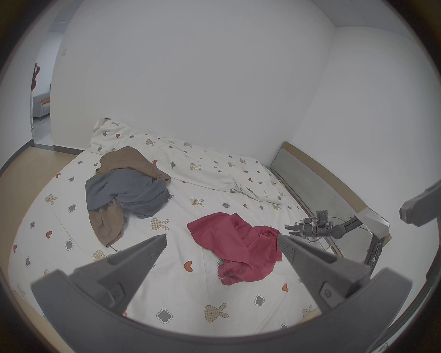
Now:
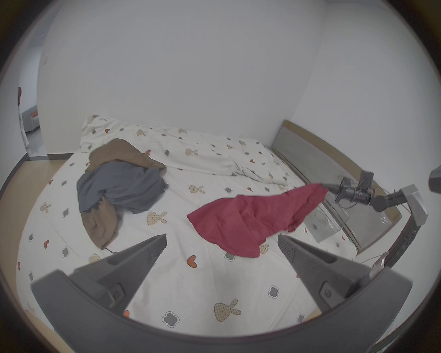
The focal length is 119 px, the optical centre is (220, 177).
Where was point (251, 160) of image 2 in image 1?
[249, 179]
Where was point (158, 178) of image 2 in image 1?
[164, 188]
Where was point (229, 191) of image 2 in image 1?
[227, 206]
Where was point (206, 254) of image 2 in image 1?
[201, 261]
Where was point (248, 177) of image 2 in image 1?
[245, 195]
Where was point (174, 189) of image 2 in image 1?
[177, 199]
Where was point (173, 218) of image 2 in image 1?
[174, 226]
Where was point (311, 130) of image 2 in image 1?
[309, 153]
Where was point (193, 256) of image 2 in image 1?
[190, 262]
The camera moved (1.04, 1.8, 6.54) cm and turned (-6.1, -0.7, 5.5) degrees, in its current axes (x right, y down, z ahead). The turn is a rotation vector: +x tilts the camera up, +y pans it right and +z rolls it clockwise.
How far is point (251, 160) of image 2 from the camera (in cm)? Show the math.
Match in image 1: (249, 179)
Lens distortion: small
With the camera's turn undone = (249, 179) rotated by (6.1, 0.7, -5.5) degrees = (250, 163)
Parallax in y = 163 - 160 = 3 px, too small to triangulate
Depth ~ 91.8 cm
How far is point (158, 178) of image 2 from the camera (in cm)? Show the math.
Match in image 1: (164, 188)
Lens distortion: too large to triangulate
Depth ~ 47.4 cm
